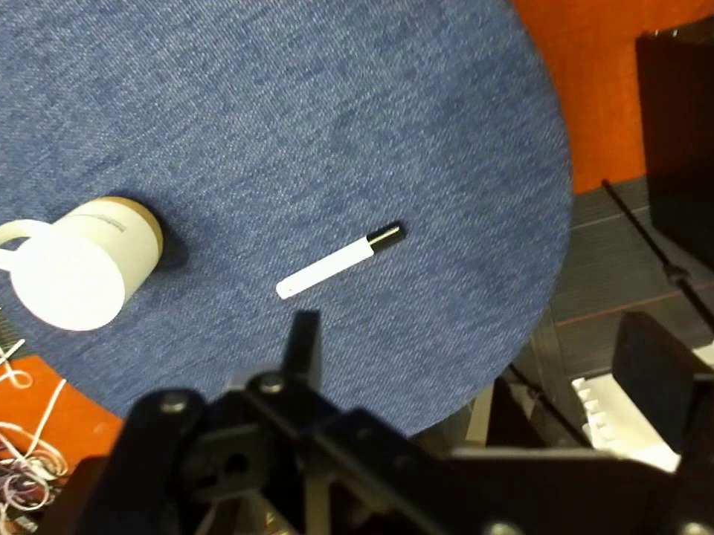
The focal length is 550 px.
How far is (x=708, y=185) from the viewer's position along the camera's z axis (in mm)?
1103

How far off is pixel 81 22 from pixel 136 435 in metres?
0.471

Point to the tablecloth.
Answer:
(300, 134)

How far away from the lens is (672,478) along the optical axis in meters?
0.080

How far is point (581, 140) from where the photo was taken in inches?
52.55

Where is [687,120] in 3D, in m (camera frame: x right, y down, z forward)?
(0.672, -0.299, 1.104)

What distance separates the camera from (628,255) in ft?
4.803

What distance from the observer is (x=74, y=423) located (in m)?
1.656

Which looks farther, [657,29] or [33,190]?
[657,29]

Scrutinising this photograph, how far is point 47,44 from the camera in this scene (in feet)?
1.535

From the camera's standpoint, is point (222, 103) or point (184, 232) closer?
point (222, 103)

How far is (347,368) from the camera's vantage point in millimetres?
603

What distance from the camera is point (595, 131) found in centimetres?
132.5

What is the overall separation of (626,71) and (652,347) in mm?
1340

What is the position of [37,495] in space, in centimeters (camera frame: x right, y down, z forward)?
(-102.2, 73.3, 176.0)

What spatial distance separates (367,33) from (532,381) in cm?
137.0

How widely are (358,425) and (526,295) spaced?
50.2cm
